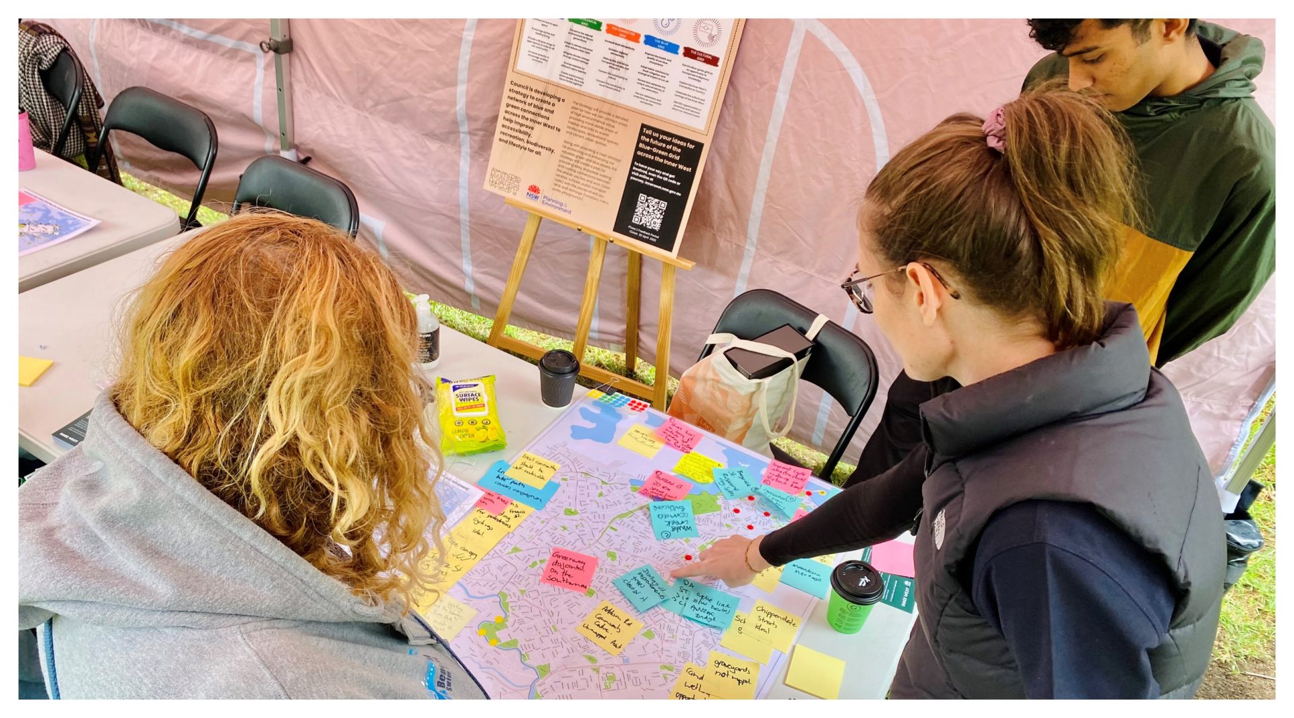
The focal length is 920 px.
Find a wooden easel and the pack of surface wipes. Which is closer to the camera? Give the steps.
Wooden easel: pixel (590, 303), depth ≈ 271.6 cm
Pack of surface wipes: pixel (469, 417), depth ≈ 176.0 cm
Depths: 176.0 < 271.6
Closer to the camera: pack of surface wipes
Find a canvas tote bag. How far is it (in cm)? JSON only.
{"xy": [741, 393], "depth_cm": 202.1}
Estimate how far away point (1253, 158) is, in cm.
163.6
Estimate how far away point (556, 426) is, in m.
1.82
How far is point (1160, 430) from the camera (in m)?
1.09
